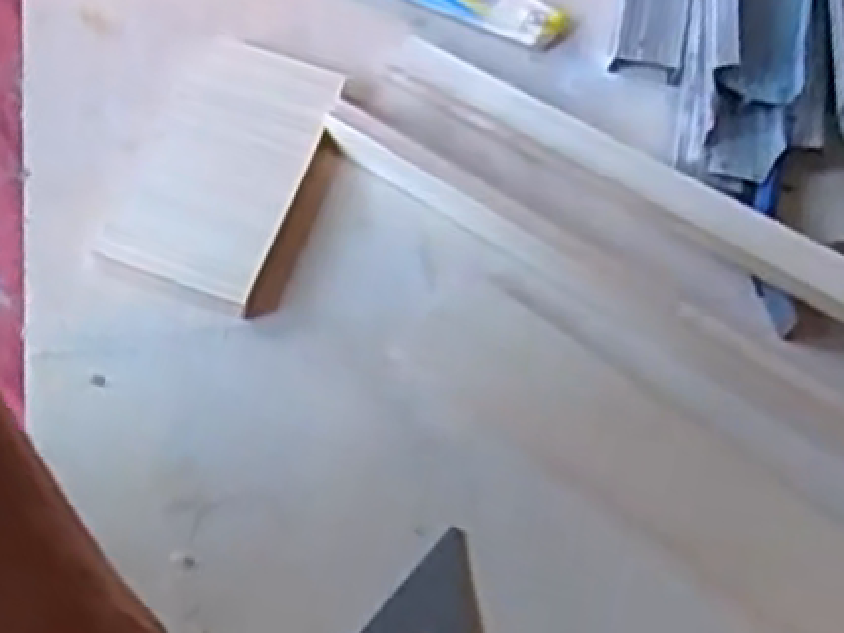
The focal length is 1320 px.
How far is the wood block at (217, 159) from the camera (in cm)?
92.1
